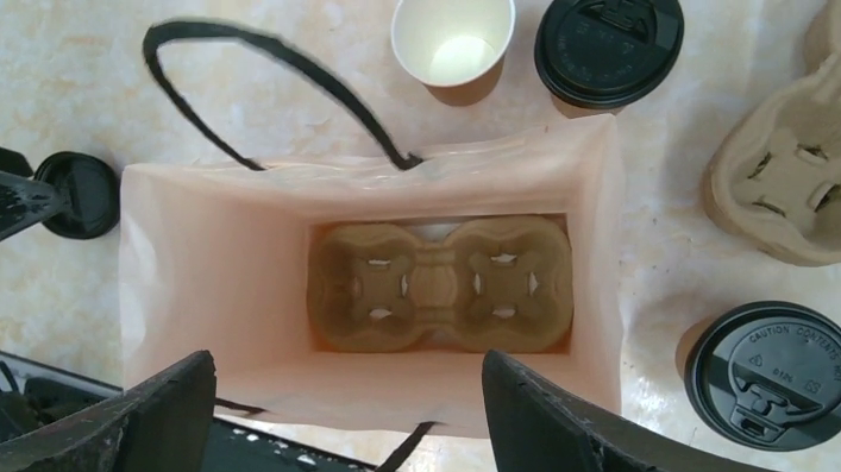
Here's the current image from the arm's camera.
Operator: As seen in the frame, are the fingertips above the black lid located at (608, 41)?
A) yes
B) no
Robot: B
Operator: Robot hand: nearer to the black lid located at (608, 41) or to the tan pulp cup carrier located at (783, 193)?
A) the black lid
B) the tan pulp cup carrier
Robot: A
